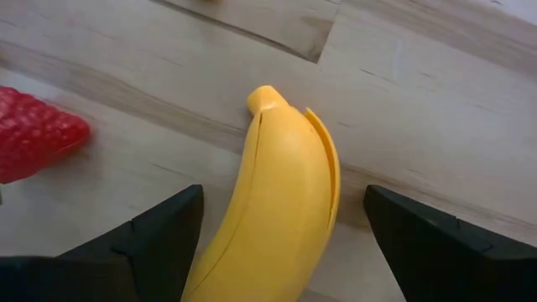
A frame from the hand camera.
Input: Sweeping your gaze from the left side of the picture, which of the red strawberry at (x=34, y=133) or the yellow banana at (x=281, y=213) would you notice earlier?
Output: the red strawberry
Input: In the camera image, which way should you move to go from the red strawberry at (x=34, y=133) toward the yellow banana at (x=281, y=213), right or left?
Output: right
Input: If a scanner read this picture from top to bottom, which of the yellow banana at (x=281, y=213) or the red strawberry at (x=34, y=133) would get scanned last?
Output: the yellow banana
